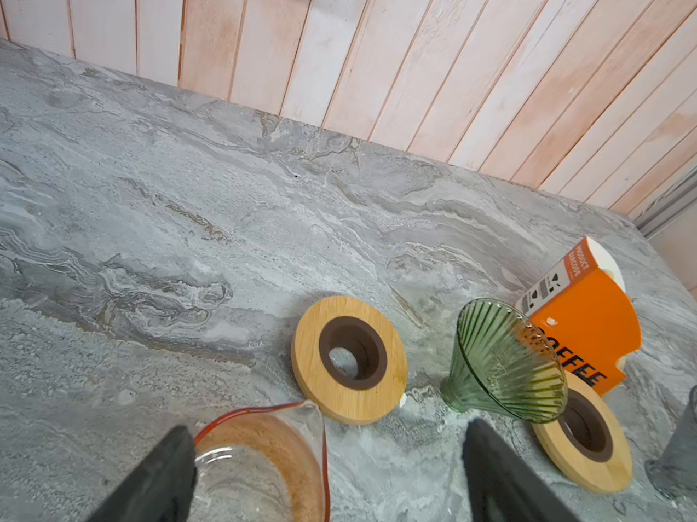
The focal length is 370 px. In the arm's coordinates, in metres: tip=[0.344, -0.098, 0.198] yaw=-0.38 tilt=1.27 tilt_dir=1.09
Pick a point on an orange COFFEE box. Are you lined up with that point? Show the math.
Orange COFFEE box: pixel (580, 326)
Where the gripper would land if it went straight down: below the image
Gap right in the image: about 0.319 m
Gap up in the image: about 0.169 m
Image right, in the arm's axes = (cos(yaw), sin(yaw)) = (cos(-0.38), sin(-0.38)) = (0.929, -0.371)
Image up, in the arm's axes = (-sin(yaw), cos(yaw)) = (0.371, 0.929)
Move = gap right * image right + gap up * image up = 0.319 * (0.929, -0.371) + 0.169 * (0.371, 0.929) = (0.359, 0.039) m
Goal = tip + move = (0.344, -0.098) + (0.359, 0.039) = (0.703, -0.059) m
Distance to move = sqrt(0.359^2 + 0.039^2) = 0.361 m
Lined up (within 0.02 m)? 0.361 >= 0.02, so no
